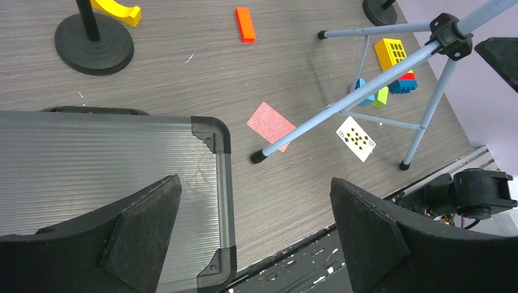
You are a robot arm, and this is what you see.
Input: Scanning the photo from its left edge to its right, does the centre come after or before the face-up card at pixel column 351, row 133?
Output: before
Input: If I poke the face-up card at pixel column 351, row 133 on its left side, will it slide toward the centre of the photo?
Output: no
